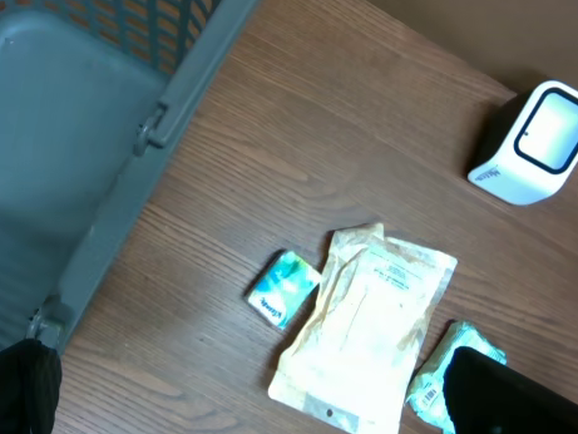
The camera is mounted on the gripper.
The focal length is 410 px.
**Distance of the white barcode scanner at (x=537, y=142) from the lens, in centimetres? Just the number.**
49.4

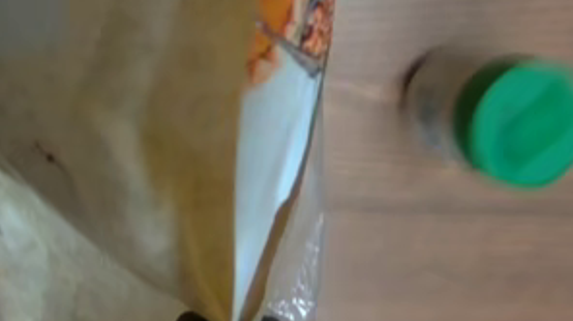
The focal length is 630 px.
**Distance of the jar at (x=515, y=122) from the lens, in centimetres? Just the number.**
32.0

